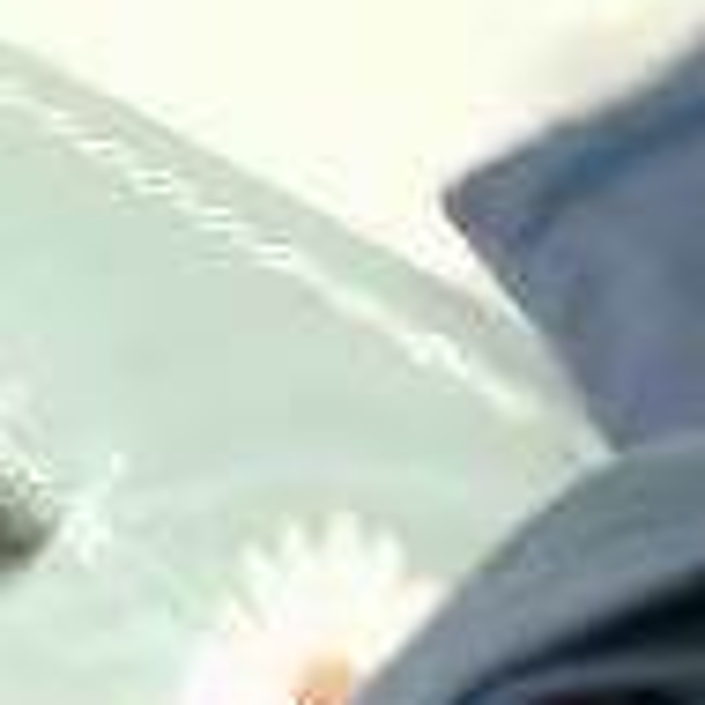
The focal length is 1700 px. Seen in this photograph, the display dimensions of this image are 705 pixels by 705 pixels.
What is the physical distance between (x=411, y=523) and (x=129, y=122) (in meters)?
0.191

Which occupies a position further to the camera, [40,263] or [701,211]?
[40,263]

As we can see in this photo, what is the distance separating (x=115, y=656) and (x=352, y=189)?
7.46 inches

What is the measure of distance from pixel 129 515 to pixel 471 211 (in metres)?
0.187

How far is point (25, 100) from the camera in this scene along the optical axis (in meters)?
0.631

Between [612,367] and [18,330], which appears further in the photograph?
[18,330]

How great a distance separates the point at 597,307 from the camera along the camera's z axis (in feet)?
1.388

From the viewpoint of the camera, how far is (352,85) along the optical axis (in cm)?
50.0

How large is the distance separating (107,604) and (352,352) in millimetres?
150

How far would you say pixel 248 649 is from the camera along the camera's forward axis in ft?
1.720

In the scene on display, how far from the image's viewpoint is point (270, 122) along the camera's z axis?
1.731 feet

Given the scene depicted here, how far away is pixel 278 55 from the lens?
525 millimetres

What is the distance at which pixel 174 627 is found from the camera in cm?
55.4

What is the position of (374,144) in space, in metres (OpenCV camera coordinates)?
(0.006, -0.060, 0.493)

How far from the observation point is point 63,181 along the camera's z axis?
0.612 metres

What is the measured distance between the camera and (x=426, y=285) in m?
0.474

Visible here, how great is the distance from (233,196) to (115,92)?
7.7 centimetres

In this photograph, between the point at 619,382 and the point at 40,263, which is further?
the point at 40,263

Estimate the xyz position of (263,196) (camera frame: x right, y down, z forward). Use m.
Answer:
(-0.028, -0.048, 0.529)

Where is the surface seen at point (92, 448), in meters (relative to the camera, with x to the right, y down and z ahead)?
(-0.091, 0.034, 0.592)

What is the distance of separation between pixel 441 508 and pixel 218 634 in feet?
0.355
